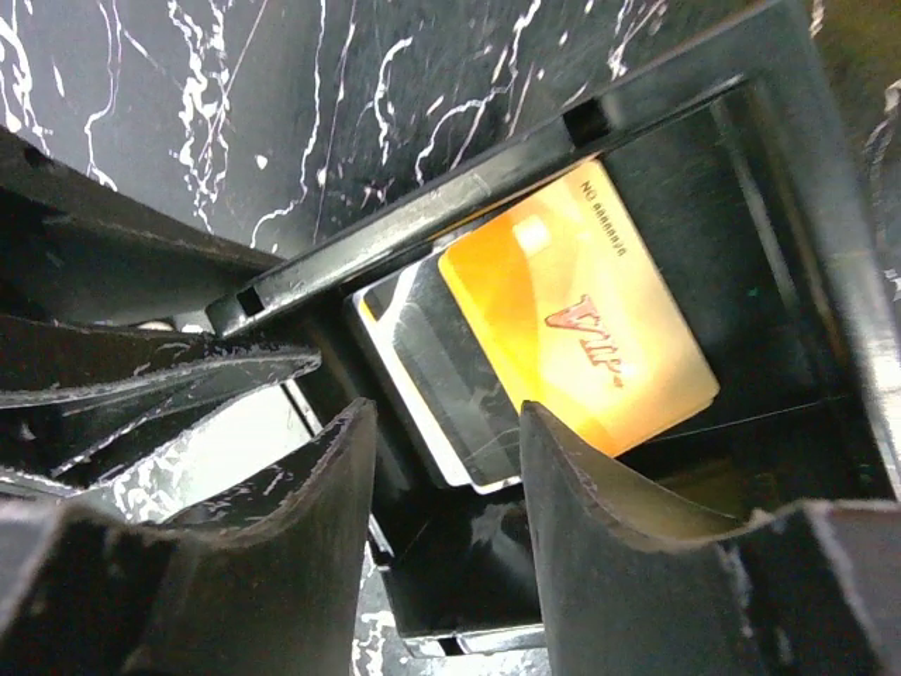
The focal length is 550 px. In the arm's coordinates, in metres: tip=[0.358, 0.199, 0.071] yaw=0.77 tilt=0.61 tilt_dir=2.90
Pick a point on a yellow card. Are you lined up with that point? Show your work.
Yellow card: pixel (558, 288)
Going straight down, the gripper lands at: (491, 364)
Offset right in the image ≈ 0.020 m
Offset up in the image ≈ 0.026 m
Image right, in the arm's axes = (cos(yaw), sin(yaw)) = (cos(0.77), sin(0.77)) = (0.718, 0.696)
Image up, in the arm's axes = (-sin(yaw), cos(yaw)) = (-0.696, 0.718)
Move = offset right × image right + offset up × image up = 0.020 × (0.718, 0.696) + 0.026 × (-0.696, 0.718) = (-0.004, 0.033) m
New position = tip + move = (0.358, 0.199) + (-0.004, 0.033) = (0.354, 0.232) m
Distance to move = √((-0.004)² + 0.033²) = 0.033 m
Lined up (within 0.02 m)? 0.033 ≥ 0.02, so no
